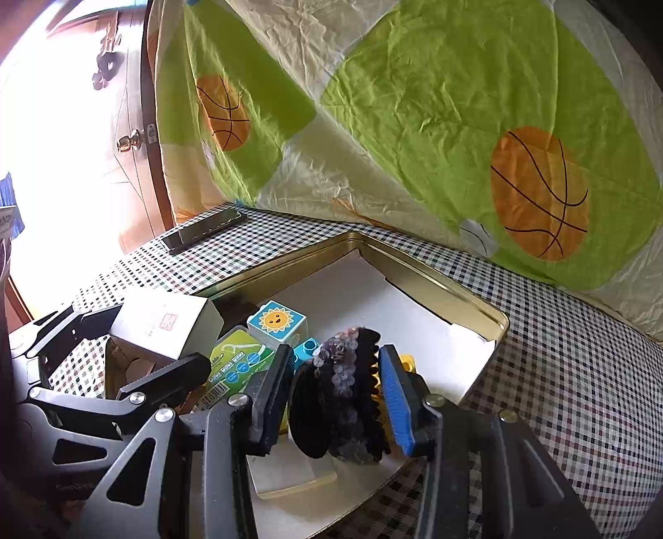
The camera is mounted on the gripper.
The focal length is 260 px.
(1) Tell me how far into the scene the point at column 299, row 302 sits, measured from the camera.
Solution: approx. 0.246 meters
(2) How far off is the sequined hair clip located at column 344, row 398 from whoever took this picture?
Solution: approx. 0.096 meters
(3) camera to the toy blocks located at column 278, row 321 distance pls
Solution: approx. 0.191 meters
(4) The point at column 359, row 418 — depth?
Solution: approx. 0.090 meters
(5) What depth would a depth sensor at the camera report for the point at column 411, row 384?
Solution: approx. 0.084 meters
